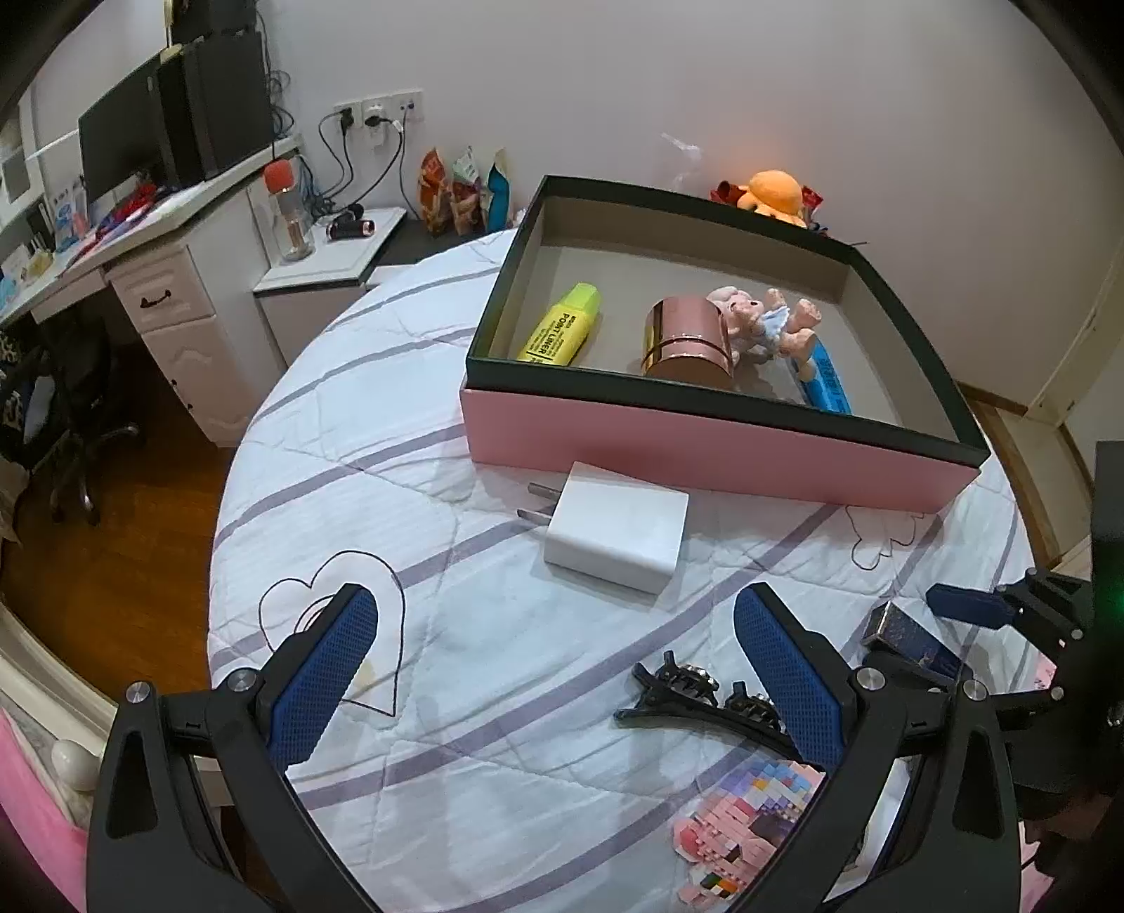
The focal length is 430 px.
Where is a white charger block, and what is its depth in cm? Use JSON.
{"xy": [615, 527], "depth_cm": 15.9}
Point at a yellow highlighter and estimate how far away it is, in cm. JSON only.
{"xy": [560, 334], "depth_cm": 22.6}
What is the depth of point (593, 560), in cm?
15.7
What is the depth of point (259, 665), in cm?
13.0
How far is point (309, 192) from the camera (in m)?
0.906
